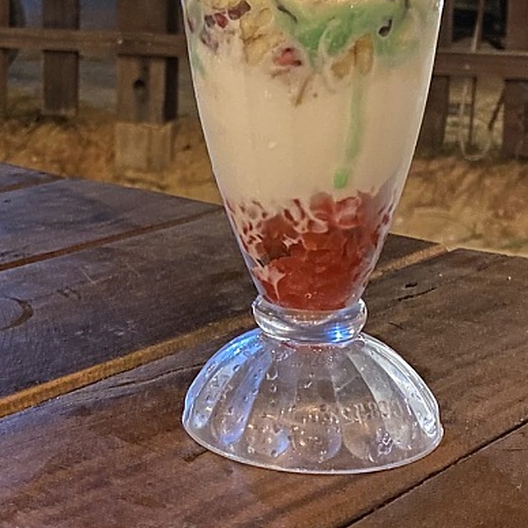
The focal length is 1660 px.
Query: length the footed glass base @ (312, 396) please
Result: 0.065 m.
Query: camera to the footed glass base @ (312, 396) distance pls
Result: 0.443 m.
